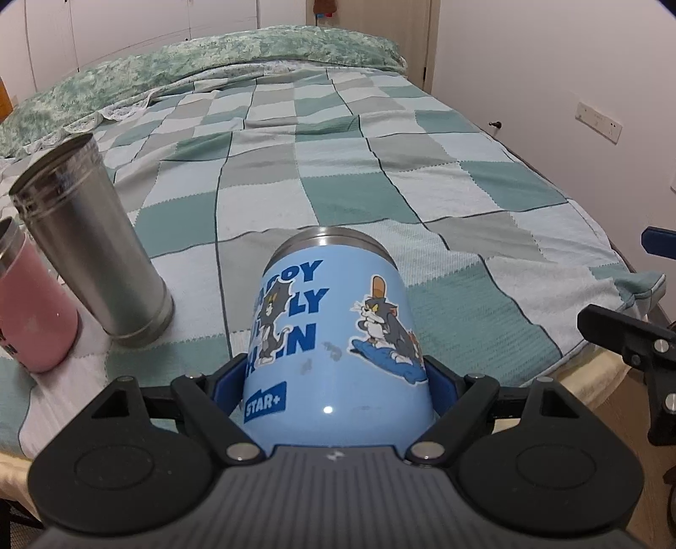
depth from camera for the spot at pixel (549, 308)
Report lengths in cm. Approximately 20 cm.
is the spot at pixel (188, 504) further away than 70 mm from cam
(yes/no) no
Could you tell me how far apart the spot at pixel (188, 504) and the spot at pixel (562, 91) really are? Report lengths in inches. Around 67 in.
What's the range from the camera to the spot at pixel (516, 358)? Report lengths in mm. Somewhere near 174 mm.
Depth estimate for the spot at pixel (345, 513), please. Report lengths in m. I'd say 0.04 m.
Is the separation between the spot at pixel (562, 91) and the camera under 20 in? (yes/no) no
